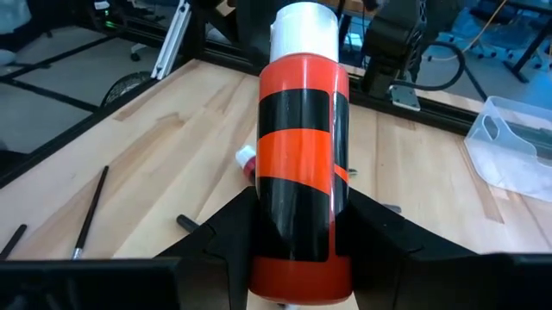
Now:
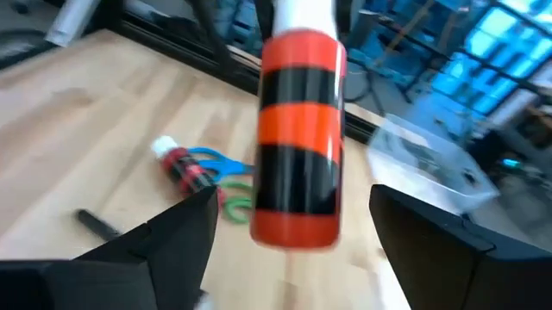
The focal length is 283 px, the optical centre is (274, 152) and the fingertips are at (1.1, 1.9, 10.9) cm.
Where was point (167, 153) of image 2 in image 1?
[249, 162]
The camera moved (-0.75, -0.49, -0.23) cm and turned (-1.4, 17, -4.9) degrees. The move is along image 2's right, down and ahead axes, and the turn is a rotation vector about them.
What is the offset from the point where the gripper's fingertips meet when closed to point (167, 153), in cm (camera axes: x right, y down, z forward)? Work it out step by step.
Match in image 1: (249, 162)
Lens distortion: small
Without the rotation = (249, 162) rotated by (1.4, -17, 4.9) degrees = (159, 149)
Shift in x = 159 − 167 = -8 px, too small to triangulate
Estimated depth ≈ 29.9 cm
Right of the camera = (x − centre x) × depth / focal length = (167 − 274) × 29.9 / 283 = -11.3 cm
Down from the camera = (y − centre y) × depth / focal length = (153 − 152) × 29.9 / 283 = 0.1 cm
Offset = (right, down, depth) − fingertips = (-11.3, 0.1, 29.9) − (1.1, 1.9, 10.9) = (-12.4, -1.8, 19.0) cm
Would closing now pinch that exact spot? no
